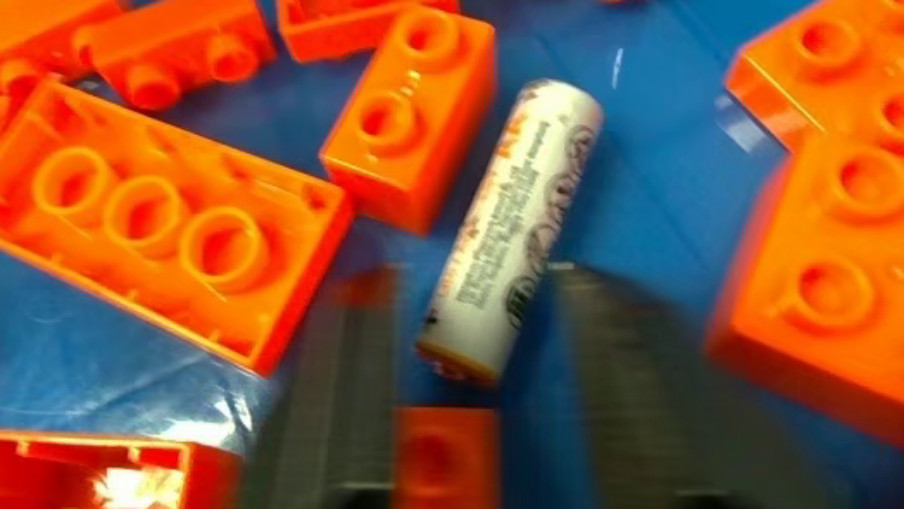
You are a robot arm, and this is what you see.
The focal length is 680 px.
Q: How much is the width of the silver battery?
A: About 1.4 cm, judging by the image.
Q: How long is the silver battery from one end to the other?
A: It measures roughly 5.1 cm.
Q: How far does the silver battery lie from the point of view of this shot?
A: Maybe 10.6 cm.
